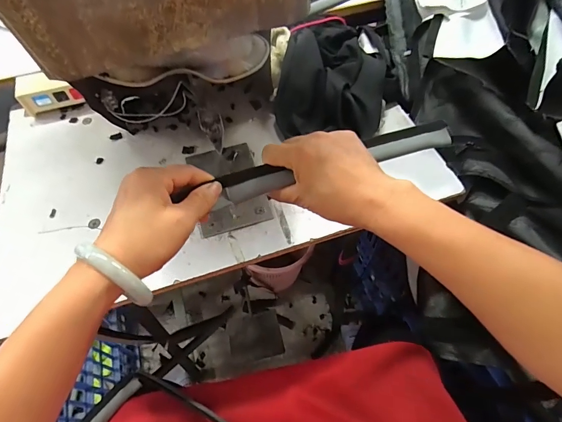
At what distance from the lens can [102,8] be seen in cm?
24.2

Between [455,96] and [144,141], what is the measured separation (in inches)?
18.33

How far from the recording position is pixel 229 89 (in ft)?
1.919

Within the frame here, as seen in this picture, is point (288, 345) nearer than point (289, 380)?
No

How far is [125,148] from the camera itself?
52.9 centimetres

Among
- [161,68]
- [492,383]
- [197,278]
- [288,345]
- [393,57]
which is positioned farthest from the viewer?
[288,345]

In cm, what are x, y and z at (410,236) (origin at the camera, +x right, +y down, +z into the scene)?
(10.5, 2.1, 28.1)

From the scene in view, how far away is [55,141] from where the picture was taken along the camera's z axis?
1.764 ft

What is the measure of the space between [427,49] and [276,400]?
1.772 ft

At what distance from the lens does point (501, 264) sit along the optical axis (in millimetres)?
253

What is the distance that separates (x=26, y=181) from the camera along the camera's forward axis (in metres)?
0.484

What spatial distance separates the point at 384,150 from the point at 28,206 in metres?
0.456

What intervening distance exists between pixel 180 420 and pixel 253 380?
0.125 metres

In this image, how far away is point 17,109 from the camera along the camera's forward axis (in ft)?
1.879

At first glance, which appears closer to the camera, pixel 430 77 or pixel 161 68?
pixel 161 68

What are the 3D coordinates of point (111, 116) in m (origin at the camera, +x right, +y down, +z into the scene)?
(-0.250, -0.139, 0.511)

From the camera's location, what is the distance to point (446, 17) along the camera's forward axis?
1.452 feet

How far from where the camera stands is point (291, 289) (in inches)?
43.34

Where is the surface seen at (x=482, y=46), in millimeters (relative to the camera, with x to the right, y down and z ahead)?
(246, -201, 421)

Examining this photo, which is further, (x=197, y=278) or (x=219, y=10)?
(x=197, y=278)

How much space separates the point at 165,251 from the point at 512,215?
0.416 metres

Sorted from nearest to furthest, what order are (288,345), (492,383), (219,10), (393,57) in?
(219,10) < (492,383) < (393,57) < (288,345)

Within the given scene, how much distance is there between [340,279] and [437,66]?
59.1 centimetres
